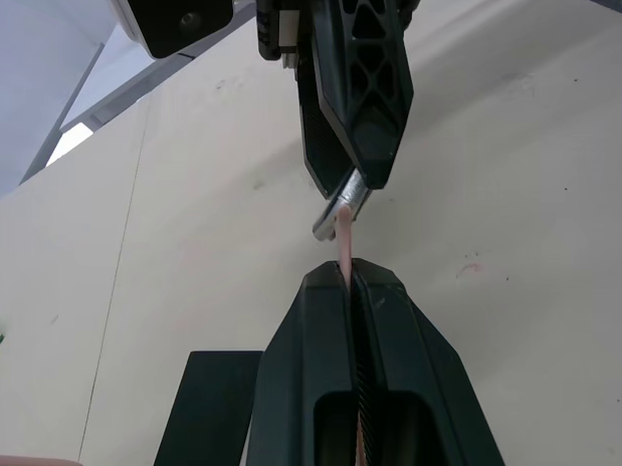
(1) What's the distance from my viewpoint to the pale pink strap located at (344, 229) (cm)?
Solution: 9.6
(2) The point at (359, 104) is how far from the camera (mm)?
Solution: 105
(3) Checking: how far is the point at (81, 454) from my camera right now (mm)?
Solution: 269
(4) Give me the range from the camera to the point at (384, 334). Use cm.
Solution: 6.7
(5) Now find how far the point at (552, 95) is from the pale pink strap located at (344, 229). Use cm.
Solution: 20.3
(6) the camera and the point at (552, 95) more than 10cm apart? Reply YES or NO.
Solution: YES
